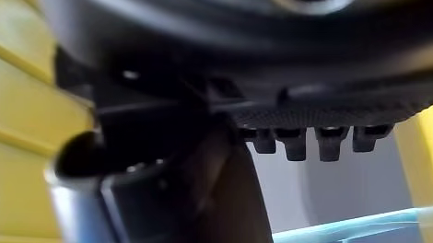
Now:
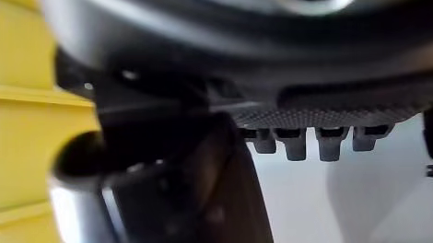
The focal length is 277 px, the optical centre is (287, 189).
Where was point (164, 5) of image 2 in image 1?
on the gripper
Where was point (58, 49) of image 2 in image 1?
on the gripper
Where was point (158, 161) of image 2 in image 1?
on the gripper
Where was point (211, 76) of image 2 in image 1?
on the gripper
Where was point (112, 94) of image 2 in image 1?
on the gripper
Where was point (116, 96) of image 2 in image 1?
on the gripper
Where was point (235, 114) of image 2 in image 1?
on the gripper
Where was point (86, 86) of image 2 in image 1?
on the gripper
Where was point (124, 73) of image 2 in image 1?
on the gripper
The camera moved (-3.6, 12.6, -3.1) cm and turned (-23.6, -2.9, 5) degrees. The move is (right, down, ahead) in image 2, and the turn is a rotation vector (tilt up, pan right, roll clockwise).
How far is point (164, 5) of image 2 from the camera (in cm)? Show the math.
Same point in image 1: it moves with the camera, so can't triangulate
Depth by eye: about 4.3 cm
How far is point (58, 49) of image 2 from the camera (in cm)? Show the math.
Same point in image 1: it moves with the camera, so can't triangulate
Depth by eye: about 5.1 cm
